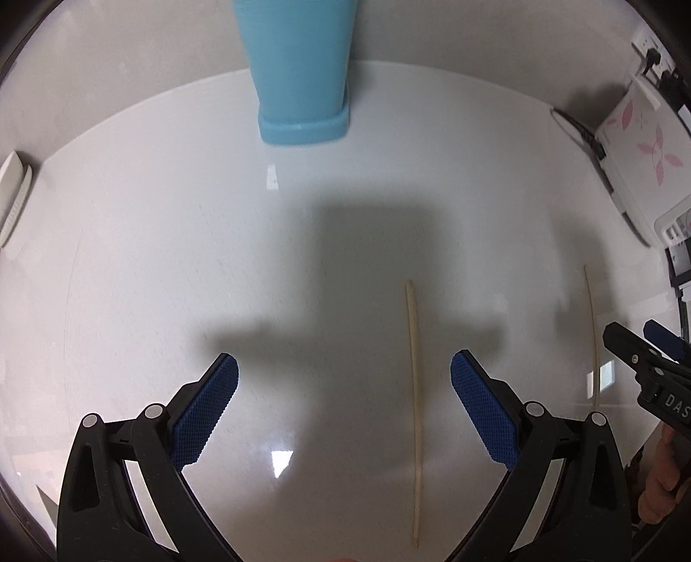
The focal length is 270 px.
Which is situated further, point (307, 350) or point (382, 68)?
point (382, 68)

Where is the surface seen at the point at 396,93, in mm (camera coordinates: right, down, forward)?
(51, -184, 203)

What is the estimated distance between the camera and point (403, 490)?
115mm

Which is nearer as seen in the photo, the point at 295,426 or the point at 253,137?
the point at 295,426

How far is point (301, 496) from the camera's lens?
11.2 centimetres

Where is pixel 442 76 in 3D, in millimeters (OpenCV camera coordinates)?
(116, -243, 222)

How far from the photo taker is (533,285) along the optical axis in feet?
0.506

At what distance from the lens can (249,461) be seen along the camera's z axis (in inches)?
4.58

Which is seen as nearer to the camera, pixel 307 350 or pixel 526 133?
pixel 307 350

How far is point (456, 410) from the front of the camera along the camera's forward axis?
13.0cm

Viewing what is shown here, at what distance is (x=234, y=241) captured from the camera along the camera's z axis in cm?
15.2

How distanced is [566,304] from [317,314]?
188mm

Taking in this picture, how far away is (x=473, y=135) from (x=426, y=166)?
0.250 ft

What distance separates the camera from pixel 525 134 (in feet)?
0.673

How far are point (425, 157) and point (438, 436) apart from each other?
19.1 cm

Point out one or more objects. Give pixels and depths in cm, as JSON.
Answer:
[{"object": "white table", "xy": [151, 260], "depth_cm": 14.6}]

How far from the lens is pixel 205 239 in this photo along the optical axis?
0.152 metres

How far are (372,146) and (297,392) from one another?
0.571ft
